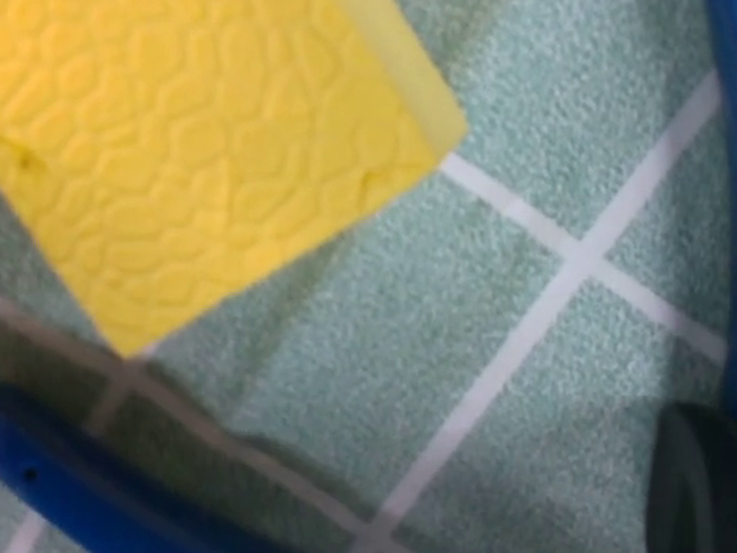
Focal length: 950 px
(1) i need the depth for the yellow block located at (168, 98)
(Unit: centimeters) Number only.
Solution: 8.7
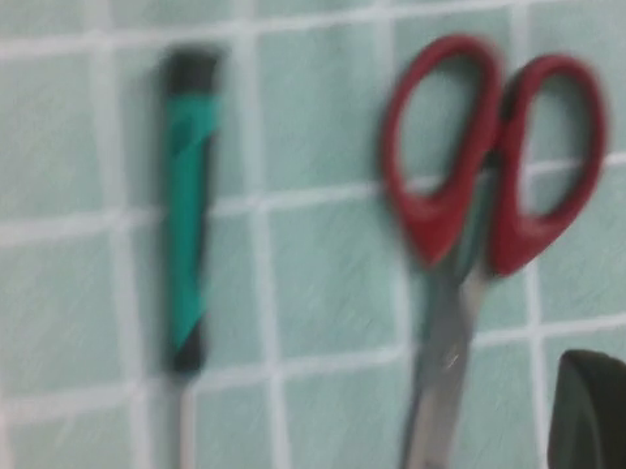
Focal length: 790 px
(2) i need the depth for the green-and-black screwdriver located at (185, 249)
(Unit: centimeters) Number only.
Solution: 23.7
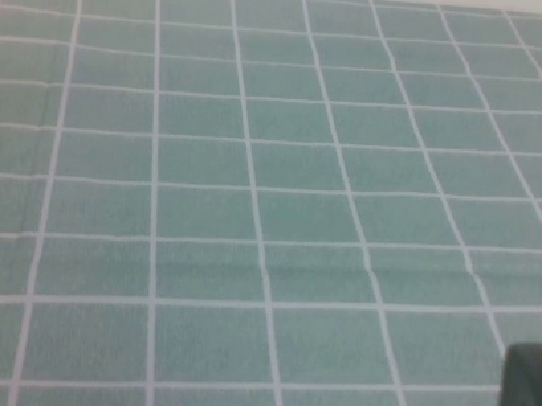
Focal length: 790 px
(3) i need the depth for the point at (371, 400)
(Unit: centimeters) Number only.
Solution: 35.1
